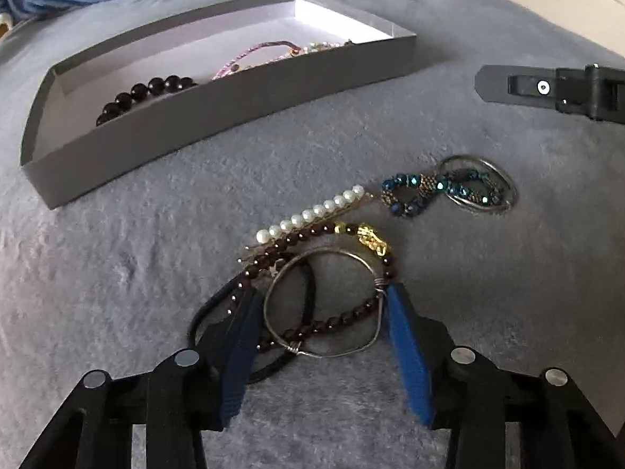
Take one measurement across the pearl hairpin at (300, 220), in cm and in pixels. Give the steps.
Real span ≈ 5.6 cm
Opposite edges: (256, 241), (365, 190)
Span in pixels = √((365 − 256)² + (241 − 190)²) = 120 px
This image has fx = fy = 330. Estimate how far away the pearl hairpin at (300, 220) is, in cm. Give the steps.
Depth = focal length × real span ÷ span in pixels = 330 × 5.6 ÷ 120 = 15.4 cm
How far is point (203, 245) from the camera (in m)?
0.136
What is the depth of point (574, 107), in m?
0.100
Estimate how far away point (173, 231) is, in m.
0.139
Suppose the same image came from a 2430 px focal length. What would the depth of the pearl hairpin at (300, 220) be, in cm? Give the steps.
Depth = focal length × real span ÷ span in pixels = 2430 × 5.6 ÷ 120 = 113.4 cm
